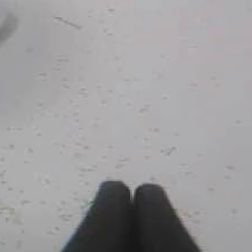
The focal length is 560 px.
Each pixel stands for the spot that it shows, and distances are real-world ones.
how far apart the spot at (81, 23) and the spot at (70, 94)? 3.8 in
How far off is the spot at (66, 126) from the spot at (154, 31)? 5.0 in
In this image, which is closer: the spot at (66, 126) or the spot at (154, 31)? the spot at (66, 126)
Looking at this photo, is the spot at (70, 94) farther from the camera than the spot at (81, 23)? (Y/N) N
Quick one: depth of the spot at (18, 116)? 15.8 in
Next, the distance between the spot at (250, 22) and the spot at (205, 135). 5.5 in
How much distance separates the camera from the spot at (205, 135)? 14.6 in
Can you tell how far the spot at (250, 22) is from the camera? 18.2 in
